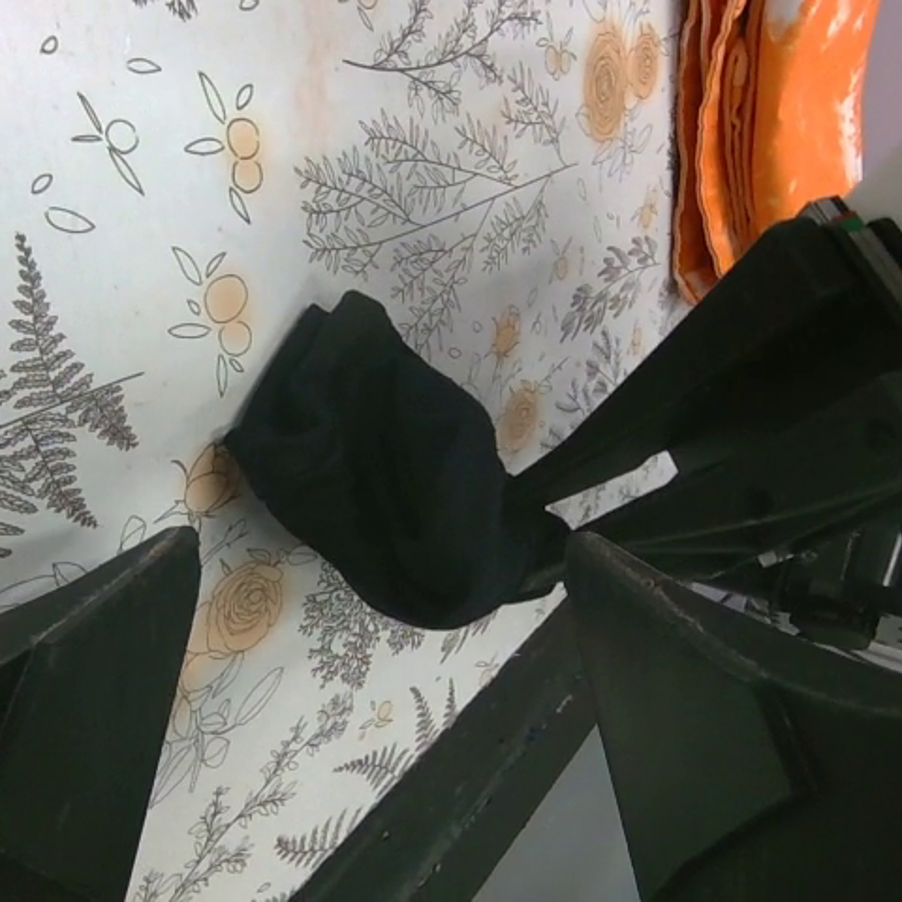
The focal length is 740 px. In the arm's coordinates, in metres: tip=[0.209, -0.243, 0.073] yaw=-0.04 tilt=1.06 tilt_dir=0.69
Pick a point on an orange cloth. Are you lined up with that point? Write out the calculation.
Orange cloth: pixel (771, 70)
Where the gripper would land if it went straight down: (203, 495)
Gap right in the image: about 0.294 m
Gap up in the image: about 0.144 m
Image right, in the arm's axes = (cos(yaw), sin(yaw)) = (cos(-0.04), sin(-0.04)) = (0.999, -0.040)
Image up, in the arm's axes = (-sin(yaw), cos(yaw)) = (0.040, 0.999)
Move = gap right * image right + gap up * image up = 0.294 * (0.999, -0.040) + 0.144 * (0.040, 0.999) = (0.299, 0.132) m
New position = tip + move = (0.209, -0.243) + (0.299, 0.132) = (0.508, -0.111) m
Distance to move = sqrt(0.299^2 + 0.132^2) = 0.327 m
Lined up (within 0.02 m)? 0.327 >= 0.02, so no
